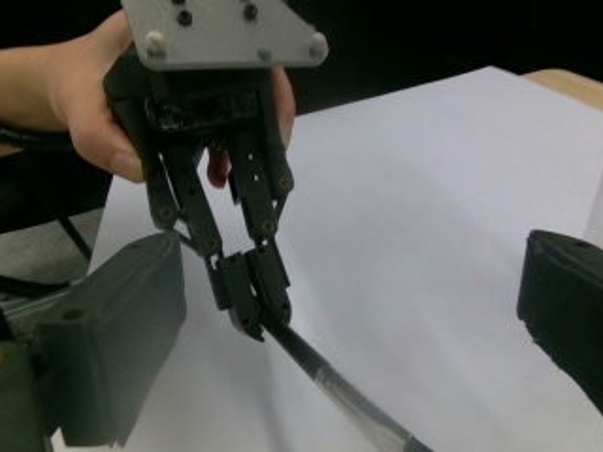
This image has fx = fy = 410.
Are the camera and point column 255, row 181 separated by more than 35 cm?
no
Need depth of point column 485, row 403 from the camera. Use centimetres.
It's 19.7 cm away.
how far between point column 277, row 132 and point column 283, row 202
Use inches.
Straight line: 1.3 in.
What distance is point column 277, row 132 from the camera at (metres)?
The depth is 0.188 m.
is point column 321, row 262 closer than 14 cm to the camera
no
